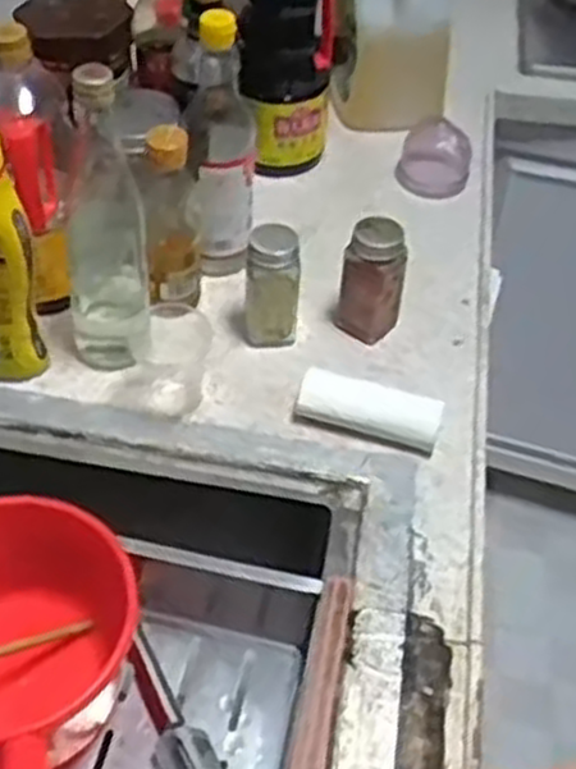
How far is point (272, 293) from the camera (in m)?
0.872
